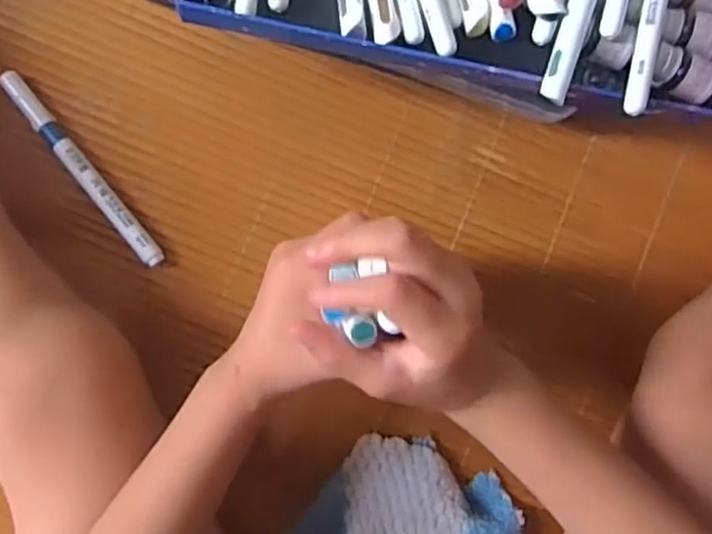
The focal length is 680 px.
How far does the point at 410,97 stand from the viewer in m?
0.436

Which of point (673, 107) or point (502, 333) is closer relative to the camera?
point (673, 107)

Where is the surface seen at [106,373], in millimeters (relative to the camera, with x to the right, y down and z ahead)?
(-127, 55, 344)

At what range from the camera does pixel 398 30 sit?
33.8cm

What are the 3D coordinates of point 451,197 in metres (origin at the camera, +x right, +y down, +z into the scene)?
(0.061, -0.043, 0.432)

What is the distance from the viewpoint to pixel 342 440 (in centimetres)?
42.2

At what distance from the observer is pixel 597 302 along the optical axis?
0.438m

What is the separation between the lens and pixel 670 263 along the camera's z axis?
1.444ft

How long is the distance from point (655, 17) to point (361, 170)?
182 mm

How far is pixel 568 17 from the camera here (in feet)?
1.067

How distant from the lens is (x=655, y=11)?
326 mm

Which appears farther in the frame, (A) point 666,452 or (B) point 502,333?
(B) point 502,333

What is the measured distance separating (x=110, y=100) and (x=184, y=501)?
0.804ft

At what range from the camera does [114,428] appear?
0.341 m

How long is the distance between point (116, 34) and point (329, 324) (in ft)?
0.853

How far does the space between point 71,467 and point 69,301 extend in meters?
0.084

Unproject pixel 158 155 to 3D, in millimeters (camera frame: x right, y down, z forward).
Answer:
(-120, -67, 419)

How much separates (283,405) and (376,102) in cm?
19.8

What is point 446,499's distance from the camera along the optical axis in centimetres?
40.0

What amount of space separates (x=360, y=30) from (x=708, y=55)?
0.568 feet

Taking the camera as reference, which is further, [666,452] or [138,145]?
[138,145]
